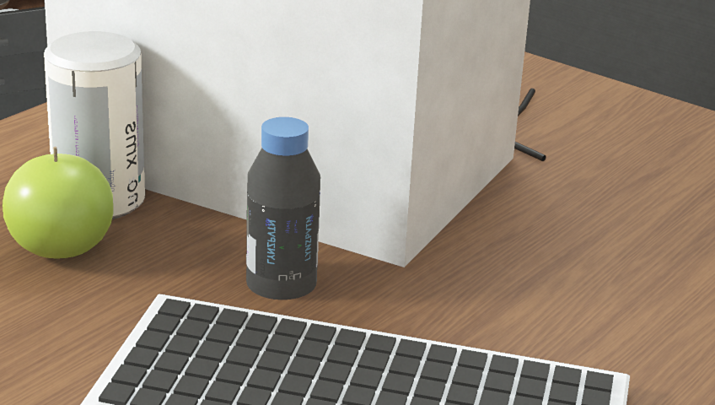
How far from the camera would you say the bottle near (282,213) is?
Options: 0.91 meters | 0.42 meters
0.91 meters
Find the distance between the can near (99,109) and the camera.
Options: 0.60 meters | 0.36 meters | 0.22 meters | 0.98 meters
0.98 meters
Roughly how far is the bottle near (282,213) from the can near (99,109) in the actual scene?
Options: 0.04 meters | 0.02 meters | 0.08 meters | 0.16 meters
0.16 meters
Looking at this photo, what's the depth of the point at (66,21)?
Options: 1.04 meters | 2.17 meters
1.04 meters
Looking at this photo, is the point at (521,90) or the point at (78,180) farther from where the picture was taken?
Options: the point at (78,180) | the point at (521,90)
the point at (521,90)
